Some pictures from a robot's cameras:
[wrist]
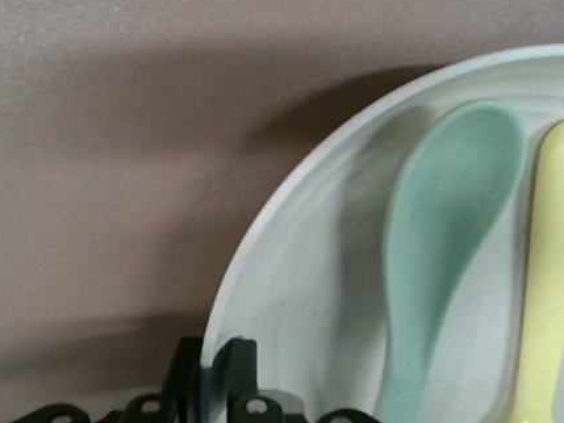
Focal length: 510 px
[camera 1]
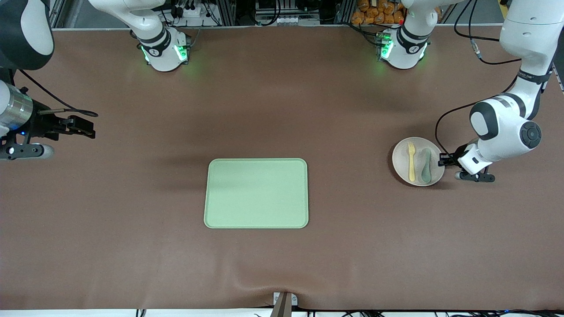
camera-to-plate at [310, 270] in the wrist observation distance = 0.161m
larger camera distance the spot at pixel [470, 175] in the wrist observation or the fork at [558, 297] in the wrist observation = the fork at [558, 297] in the wrist observation
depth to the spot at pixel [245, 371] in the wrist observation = 0.140m
